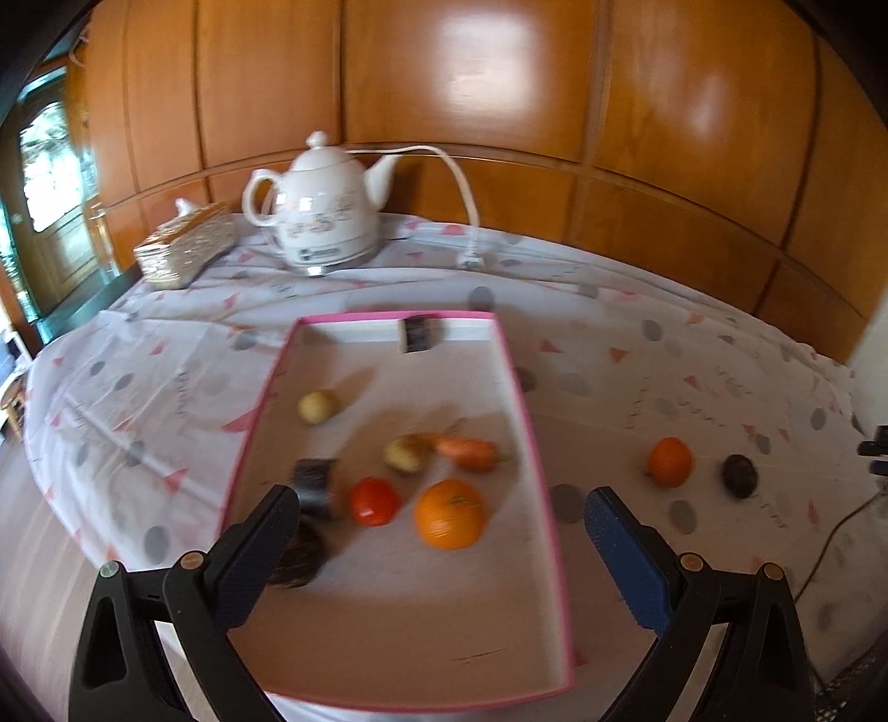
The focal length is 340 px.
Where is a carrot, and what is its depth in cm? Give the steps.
Position in the image: (469, 452)
Edges: (436, 448), (499, 459)
Apparent size = √((499 - 436)² + (459 - 448)²) = 64 px
Physical size ≈ 4.3 cm
Distance from the camera = focal length × physical size / apparent size = 340 × 4.3 / 64 = 22.8 cm
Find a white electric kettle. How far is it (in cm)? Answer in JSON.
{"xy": [327, 216], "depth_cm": 37.8}
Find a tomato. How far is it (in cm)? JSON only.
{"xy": [374, 501], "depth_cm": 18.4}
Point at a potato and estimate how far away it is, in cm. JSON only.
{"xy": [408, 454], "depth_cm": 20.8}
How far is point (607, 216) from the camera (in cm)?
42.3
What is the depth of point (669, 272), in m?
0.441
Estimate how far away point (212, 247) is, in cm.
47.1
